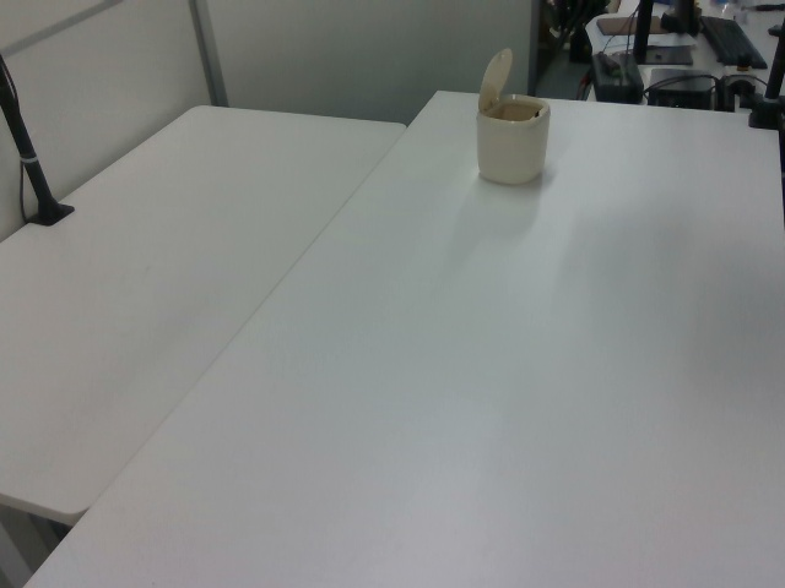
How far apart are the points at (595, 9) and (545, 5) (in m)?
0.105
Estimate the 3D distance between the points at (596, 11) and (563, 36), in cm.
6.1
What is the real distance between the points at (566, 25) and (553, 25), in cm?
2.8
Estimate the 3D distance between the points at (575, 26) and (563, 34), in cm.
2.3
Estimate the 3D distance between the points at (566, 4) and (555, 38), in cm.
6.9
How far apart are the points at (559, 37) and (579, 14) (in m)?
0.046
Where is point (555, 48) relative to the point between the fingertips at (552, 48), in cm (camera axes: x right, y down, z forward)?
0.0, 0.6, -1.7
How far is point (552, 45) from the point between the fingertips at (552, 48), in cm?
1.9
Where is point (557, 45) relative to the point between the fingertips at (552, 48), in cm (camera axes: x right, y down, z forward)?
0.4, 0.2, -1.9
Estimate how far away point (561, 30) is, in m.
1.189
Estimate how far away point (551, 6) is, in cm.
113.5
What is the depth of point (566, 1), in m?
1.142
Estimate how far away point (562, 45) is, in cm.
122.6
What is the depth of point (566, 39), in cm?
121.8
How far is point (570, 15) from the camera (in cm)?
116.3
